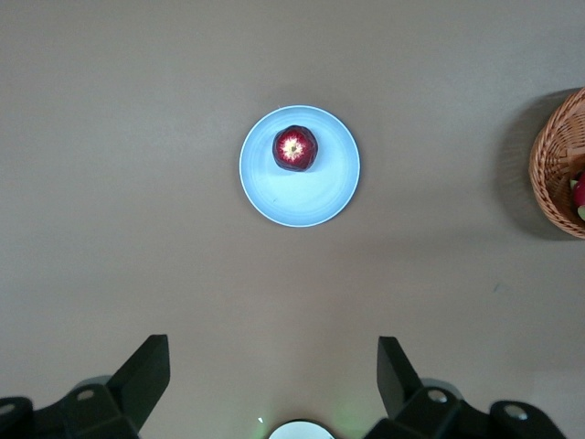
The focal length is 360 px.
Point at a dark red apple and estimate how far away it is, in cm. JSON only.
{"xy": [295, 146], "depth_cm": 51.9}
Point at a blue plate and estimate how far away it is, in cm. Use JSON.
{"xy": [293, 198], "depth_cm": 61.4}
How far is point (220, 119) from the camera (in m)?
0.599
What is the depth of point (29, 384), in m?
0.718
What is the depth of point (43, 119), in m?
0.612
